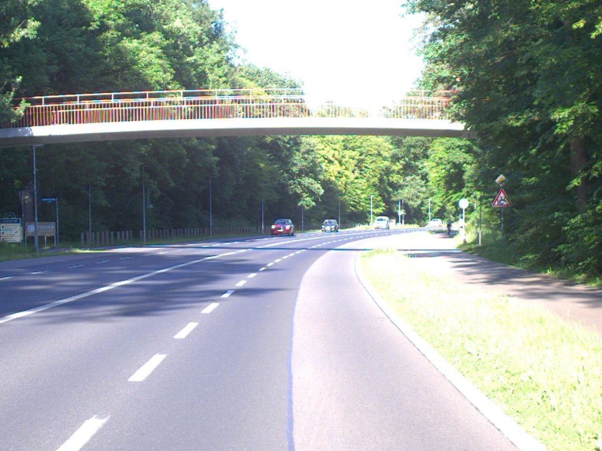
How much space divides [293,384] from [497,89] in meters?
32.7

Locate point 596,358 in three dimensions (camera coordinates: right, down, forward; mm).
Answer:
(2898, 1297, 16103)

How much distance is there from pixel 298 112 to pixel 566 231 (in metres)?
28.7

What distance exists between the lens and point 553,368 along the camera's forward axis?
1569 centimetres

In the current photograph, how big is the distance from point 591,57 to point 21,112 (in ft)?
125

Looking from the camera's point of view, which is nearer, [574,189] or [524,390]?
[524,390]

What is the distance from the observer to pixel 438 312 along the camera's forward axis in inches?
1010

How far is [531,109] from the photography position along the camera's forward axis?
42560 mm

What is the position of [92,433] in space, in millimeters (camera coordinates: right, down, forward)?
(-1427, 1416, 11226)

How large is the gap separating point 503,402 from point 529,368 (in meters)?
2.42

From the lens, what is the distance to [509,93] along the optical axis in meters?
44.0

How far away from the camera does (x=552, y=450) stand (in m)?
10.9

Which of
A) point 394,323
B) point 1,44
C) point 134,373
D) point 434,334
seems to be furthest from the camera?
point 1,44

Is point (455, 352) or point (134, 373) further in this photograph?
point (455, 352)

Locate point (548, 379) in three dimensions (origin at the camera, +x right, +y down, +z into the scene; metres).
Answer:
(2.24, 1.39, 14.84)

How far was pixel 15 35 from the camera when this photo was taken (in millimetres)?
68167

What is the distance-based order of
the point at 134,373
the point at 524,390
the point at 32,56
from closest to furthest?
1. the point at 524,390
2. the point at 134,373
3. the point at 32,56

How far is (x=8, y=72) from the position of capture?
253ft

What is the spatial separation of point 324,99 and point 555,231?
106 feet

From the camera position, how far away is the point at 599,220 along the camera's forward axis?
132 feet

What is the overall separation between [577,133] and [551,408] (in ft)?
81.5

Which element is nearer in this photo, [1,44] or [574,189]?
[574,189]

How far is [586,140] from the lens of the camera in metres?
42.3
